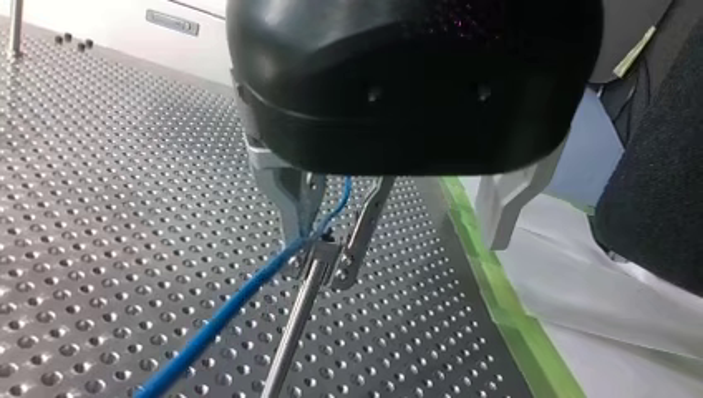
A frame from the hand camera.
Query: Range to the point at column 586, row 312?
Result: It's roughly 52.3 cm from the lens.
Query: how much deeper in the frame is the point at column 125, row 17 than the point at column 662, row 347
Result: It's 60.9 cm farther away.
Query: Distance of the post located at column 290, row 332 from the lens?
Result: 21.5 cm from the camera.
Query: When you look at this photo, can you tell me which of the two, the point at column 158, row 193 or the point at column 14, row 352, is positioned farther away from the camera that took it?
Result: I think the point at column 158, row 193.
